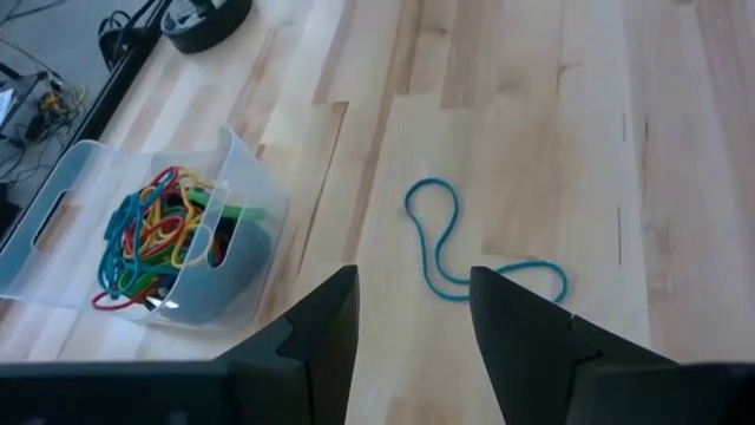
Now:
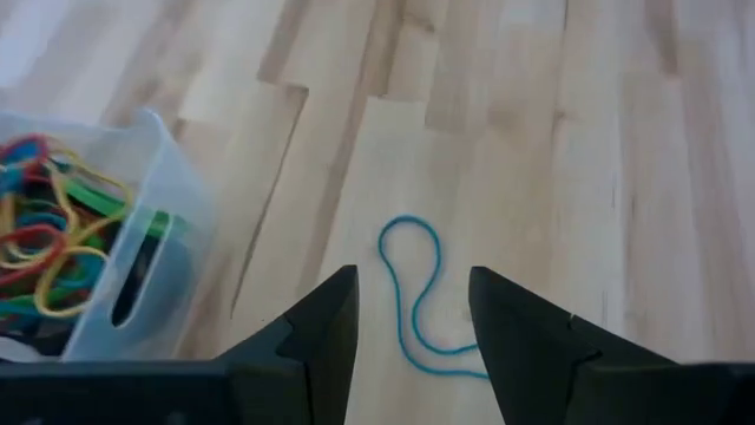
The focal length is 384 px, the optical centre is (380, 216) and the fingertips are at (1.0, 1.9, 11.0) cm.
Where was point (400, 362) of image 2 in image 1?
[425, 293]
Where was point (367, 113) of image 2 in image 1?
[393, 110]
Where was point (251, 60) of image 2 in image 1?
[307, 92]
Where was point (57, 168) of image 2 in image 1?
[183, 184]
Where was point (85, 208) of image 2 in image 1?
[199, 206]
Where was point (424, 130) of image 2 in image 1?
[439, 111]
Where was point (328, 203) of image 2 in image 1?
[365, 182]
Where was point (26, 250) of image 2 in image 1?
[166, 233]
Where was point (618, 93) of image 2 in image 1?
[624, 34]
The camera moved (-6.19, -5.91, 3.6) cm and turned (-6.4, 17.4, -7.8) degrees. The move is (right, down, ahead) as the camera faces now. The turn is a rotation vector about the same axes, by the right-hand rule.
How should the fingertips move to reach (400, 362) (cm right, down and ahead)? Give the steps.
Match in image 1: (425, 293)
Lens distortion: small
Corrected for the turn = (425, 293) rotated by (6.4, -17.4, 7.8) degrees = (300, 247)
Parallax in y = 247 − 362 = -115 px
Pixels from centre = 247 − 216 = 31 px
Depth = (focal length × move down − pixels from centre × move ahead) / parallax = (384 × (-5.91) − 31 × 3.6) / (-115) = (-2269.44 − 111.6) / (-115) = -2381.04 / (-115) = 20.7 cm
Right of the camera = (x − centre x) × depth / focal length = (400 − 380) × 20.7 / 384 = 1.1 cm
Down from the camera = (y − centre y) × depth / focal length = (362 − 216) × 20.7 / 384 = 7.9 cm
Offset = (right, down, depth) − fingertips = (1.1, 7.9, 20.7) − (1.0, 1.9, 11.0) = (0.1, 6.0, 9.7) cm
If I closed now, would that point be between the fingertips? no
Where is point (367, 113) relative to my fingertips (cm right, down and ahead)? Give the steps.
Match in image 1: (393, 110)
Lens distortion: small
Corrected for the turn = (393, 110) rotated by (6.4, -17.4, 7.8) degrees = (291, 52)
Parallax in x = 291 − 367 = -76 px
Pixels from centre = 291 − 380 = -89 px
Depth = (focal length × move right − pixels from centre × move ahead) / parallax = (384 × (-6.19) − (-89) × 3.6) / (-76) = (-2376.96 − (-320.4)) / (-76) = -2056.56 / (-76) = 27.1 cm
Right of the camera = (x − centre x) × depth / focal length = (367 − 380) × 27.1 / 384 = -0.9 cm
Down from the camera = (y − centre y) × depth / focal length = (113 − 216) × 27.1 / 384 = -7.3 cm
Offset = (right, down, depth) − fingertips = (-0.9, -7.3, 27.1) − (1.0, 1.9, 11.0) = (-1.9, -9.2, 16.1) cm
If I closed now, would that point be between the fingertips? no
